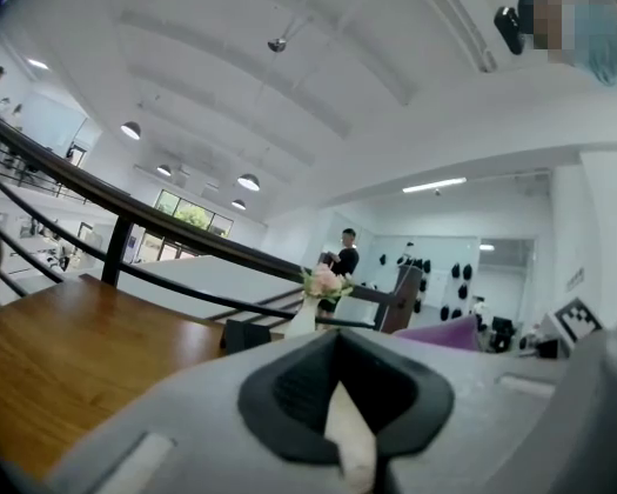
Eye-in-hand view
Query: What's the range from the camera to the spot at [233, 245] in cm?
Result: ~75 cm
Query: what depth is the spot at [257, 274] at
Give it in cm.
Result: ~241 cm
Query: How far off is the spot at [470, 167] from whoever took this picture in cm?
Result: ~111 cm
Query: How far does the spot at [476, 133] sit from the spot at [194, 121] in cm?
Result: ~576 cm
Query: Depth to the spot at [216, 128], please. Give it in cm.
Result: ~390 cm
Query: Which of the spot at [476, 133] and the spot at [194, 121] is at the greater distance from the camera?
Result: the spot at [194, 121]
Query: How far away does the spot at [467, 197] sit from the point where this was shot in cm?
Result: ~279 cm
Query: How far is the spot at [467, 197] to the spot at [257, 274] in cm?
Result: ~426 cm
